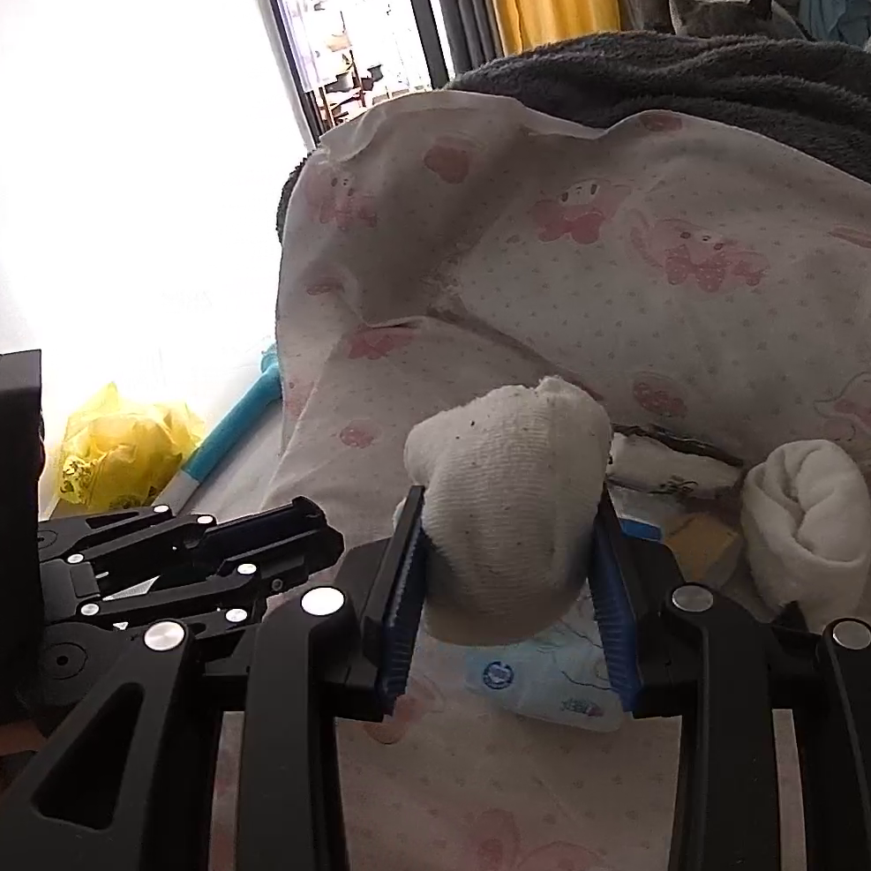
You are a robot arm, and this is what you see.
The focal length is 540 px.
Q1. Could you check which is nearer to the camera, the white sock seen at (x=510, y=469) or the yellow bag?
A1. white sock

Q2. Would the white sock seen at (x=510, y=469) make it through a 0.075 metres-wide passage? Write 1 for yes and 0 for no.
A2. 1

